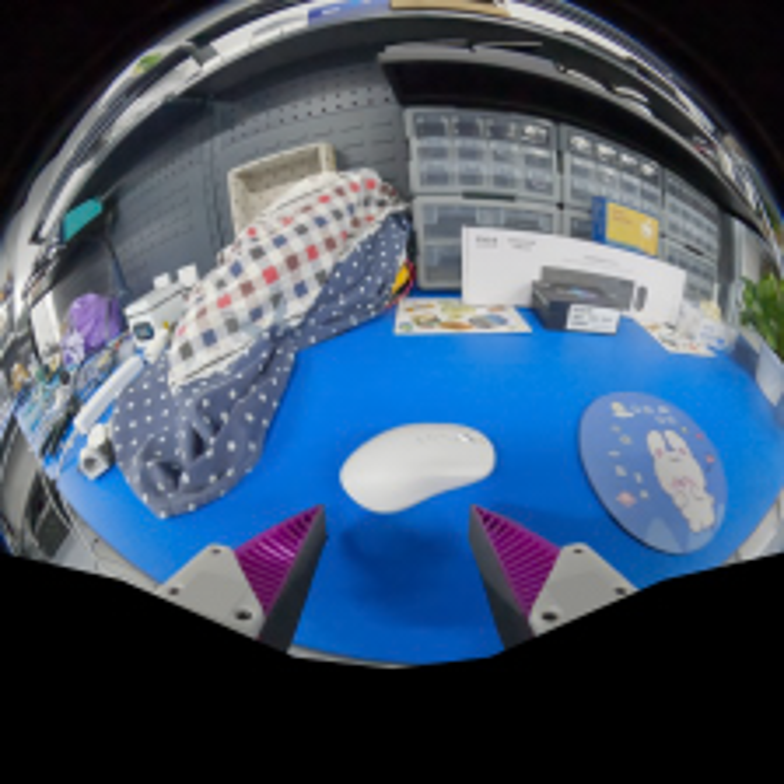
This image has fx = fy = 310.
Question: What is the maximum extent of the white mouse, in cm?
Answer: About 11.4 cm.

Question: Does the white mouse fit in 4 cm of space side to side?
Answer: No.

